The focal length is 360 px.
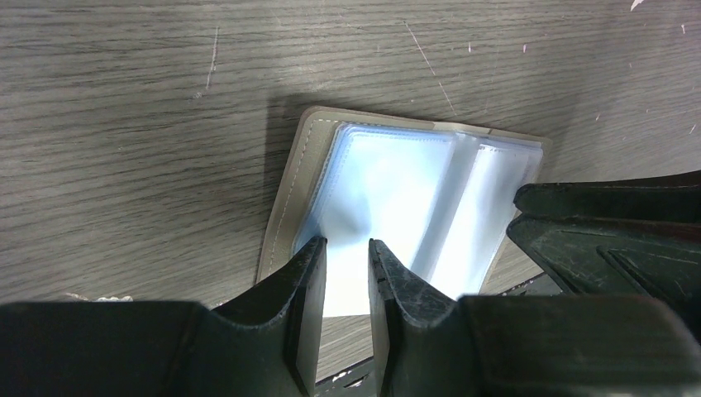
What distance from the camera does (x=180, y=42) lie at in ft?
0.32

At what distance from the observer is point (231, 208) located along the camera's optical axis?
0.13 metres

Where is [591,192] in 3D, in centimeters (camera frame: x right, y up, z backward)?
(11.7, 0.4, -17.2)

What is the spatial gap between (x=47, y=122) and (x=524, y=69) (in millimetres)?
183

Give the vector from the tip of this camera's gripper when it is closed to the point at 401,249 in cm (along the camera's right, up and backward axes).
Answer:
(2.8, -0.6, -2.8)

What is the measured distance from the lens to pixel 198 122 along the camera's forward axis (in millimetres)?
109

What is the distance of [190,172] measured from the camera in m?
0.12

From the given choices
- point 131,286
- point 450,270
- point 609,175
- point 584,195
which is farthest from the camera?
point 609,175

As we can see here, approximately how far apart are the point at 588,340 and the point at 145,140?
11.4 cm

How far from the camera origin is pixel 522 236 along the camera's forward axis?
159 mm

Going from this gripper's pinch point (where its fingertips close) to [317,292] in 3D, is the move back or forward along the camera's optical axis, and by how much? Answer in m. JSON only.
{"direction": "back", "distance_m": 0.035}

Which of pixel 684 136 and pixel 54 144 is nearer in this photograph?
pixel 54 144

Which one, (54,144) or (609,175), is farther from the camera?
(609,175)

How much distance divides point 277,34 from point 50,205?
82mm

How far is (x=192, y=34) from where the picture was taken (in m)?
0.10

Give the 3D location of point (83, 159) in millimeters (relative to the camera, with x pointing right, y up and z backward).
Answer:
(-75, 12, -99)

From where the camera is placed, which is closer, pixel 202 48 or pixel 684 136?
pixel 202 48

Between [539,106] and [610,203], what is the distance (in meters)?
0.06

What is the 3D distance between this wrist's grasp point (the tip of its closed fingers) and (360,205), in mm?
17

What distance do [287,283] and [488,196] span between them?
5.26 inches

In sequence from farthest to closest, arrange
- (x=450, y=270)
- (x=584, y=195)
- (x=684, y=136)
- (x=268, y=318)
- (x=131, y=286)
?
1. (x=684, y=136)
2. (x=450, y=270)
3. (x=584, y=195)
4. (x=131, y=286)
5. (x=268, y=318)

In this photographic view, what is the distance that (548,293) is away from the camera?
1.017 feet

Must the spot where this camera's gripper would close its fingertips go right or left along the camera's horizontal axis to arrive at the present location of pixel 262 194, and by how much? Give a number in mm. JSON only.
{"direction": "left", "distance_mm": 30}

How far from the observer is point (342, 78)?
12.6 cm

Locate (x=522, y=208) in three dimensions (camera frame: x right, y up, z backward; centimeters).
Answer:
(9.2, -0.4, -19.0)

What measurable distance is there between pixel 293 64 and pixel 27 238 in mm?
93

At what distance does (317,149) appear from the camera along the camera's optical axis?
5.17 inches
